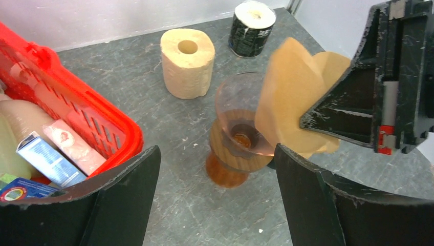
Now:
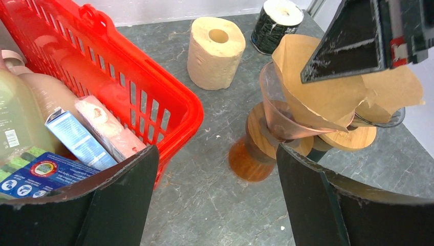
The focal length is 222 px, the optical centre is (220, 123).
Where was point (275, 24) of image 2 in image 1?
[247, 28]
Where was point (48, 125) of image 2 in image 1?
[19, 151]
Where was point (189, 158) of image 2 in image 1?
[166, 169]
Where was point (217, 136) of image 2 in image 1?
[195, 144]
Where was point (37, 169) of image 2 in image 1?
[6, 196]
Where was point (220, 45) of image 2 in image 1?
[189, 56]
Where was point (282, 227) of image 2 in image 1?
[260, 230]
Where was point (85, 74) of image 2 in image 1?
[50, 101]
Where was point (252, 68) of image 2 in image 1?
[230, 73]
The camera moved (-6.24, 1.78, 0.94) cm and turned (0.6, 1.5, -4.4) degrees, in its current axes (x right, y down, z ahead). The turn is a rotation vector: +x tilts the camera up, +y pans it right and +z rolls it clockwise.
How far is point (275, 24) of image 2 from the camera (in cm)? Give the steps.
In image 1: (247, 28)
Lens distortion: small
Without the rotation = (247, 28) rotated by (-0.6, -1.5, 4.4) degrees = (248, 33)
Parallax in x = 248 - 275 = -27 px
Pixels from centre = 248 - 220 = 28 px
Depth = (focal length * move right - pixels from centre * move ahead) / parallax = (222 * (-6.24) - 28 * 0.94) / (-27) = (-1385.28 - 26.32) / (-27) = -1411.6 / (-27) = 52.3 cm
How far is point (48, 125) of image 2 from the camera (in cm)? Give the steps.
In image 1: (19, 151)
Lens distortion: small
Without the rotation = (19, 151) rotated by (-0.6, -1.5, 4.4) degrees = (6, 138)
Parallax in x = 6 - 48 = -42 px
Pixels from centre = 6 - 220 = -214 px
Depth = (focal length * move right - pixels from centre * move ahead) / parallax = (222 * (-6.24) - (-214) * 0.94) / (-42) = (-1385.28 - (-201.16)) / (-42) = -1184.12 / (-42) = 28.2 cm
